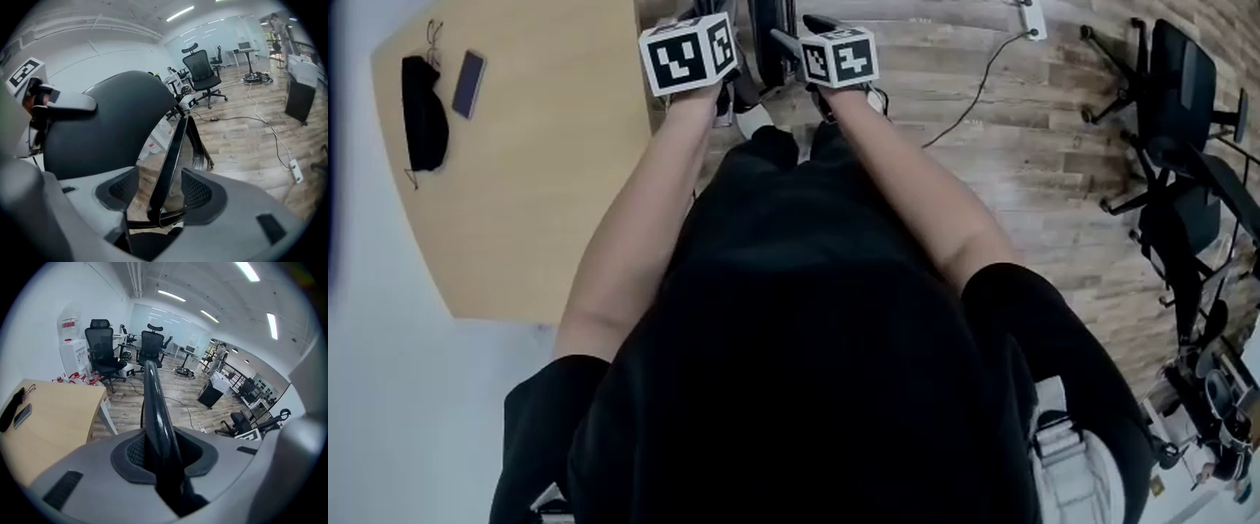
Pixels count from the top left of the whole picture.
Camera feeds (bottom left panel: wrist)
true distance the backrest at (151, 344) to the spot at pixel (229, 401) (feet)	10.4
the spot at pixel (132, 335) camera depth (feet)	11.0
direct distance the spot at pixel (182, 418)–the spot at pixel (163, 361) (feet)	8.8
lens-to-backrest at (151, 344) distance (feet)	5.5
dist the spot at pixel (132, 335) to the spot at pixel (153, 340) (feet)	9.0
